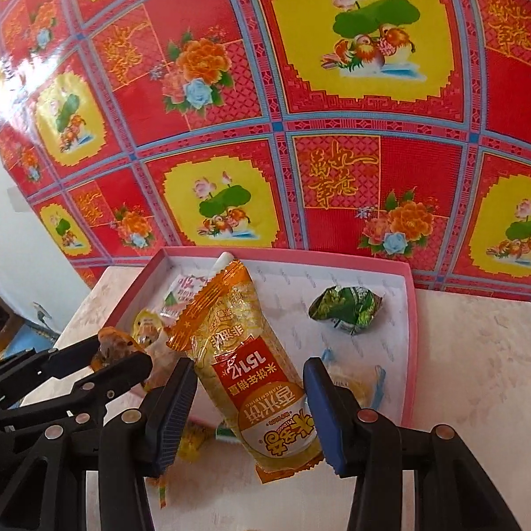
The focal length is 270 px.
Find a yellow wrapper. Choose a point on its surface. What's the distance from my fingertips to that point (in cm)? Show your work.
Where the fingertips would meet: pixel (254, 368), depth ≈ 12.9 cm
Yellow wrapper: pixel (244, 369), depth ≈ 10.9 cm
Ahead = object depth − fingertip depth = 10.9 − 12.9 = -2.0 cm
Right of the fingertips ≈ -0.4 cm
Down from the fingertips ≈ -0.6 cm
Straight-line distance = √(ahead² + right² + down²) = √((-2.0)² + (-0.4)² + (-0.6)²) = 2.1 cm
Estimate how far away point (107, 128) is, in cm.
20.0
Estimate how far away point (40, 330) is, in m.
1.200
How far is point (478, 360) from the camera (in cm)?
16.5
